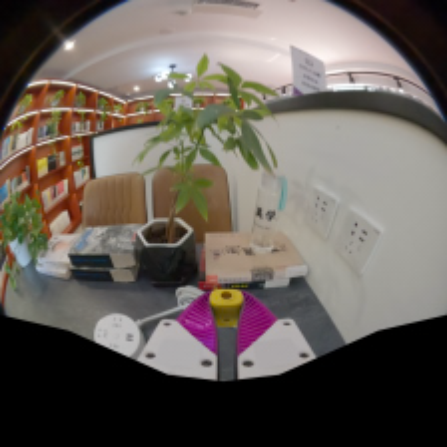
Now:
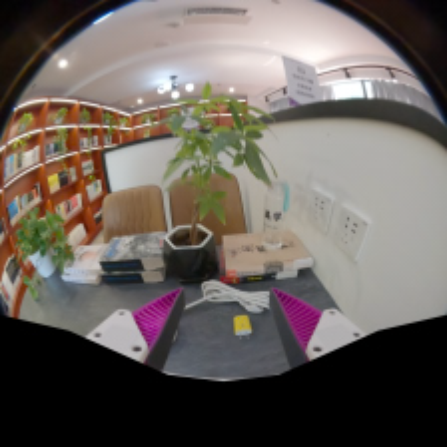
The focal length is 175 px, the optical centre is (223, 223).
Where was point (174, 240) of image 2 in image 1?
[148, 235]
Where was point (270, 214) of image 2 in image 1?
[262, 212]
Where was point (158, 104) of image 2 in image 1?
[154, 93]
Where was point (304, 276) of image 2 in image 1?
[296, 286]
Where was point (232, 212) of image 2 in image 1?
[218, 207]
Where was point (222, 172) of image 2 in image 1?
[209, 157]
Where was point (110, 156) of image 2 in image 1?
[98, 141]
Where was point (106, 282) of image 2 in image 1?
[76, 277]
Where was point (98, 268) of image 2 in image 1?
[67, 261]
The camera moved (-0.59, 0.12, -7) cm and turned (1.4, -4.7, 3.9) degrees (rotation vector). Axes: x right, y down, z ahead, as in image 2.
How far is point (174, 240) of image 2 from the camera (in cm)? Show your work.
In image 1: (148, 235)
Lens distortion: too large to triangulate
Depth: about 46.5 cm
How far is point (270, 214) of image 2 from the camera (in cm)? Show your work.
In image 1: (262, 212)
Lens distortion: small
With the camera's turn undone = (262, 212) rotated by (-1.4, 4.7, -3.9) degrees = (277, 213)
Shift in x = 277 - 270 = 7 px, too small to triangulate
Depth: about 43.2 cm
